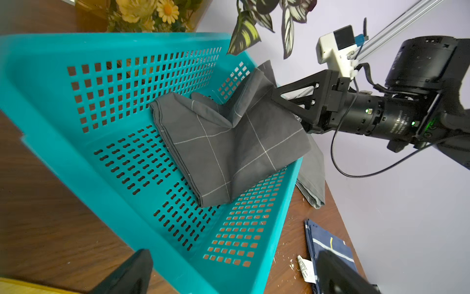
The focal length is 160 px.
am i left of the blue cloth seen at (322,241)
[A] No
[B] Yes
[B]
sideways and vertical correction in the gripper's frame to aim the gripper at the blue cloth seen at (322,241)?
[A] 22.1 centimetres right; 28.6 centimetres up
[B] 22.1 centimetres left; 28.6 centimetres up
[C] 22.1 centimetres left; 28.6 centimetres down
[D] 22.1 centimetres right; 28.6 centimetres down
[D]
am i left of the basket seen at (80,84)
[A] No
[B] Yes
[A]
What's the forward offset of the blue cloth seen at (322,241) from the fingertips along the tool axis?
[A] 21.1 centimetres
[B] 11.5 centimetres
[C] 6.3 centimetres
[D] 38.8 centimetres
[A]
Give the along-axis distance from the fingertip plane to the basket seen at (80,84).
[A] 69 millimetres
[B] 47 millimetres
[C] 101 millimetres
[C]
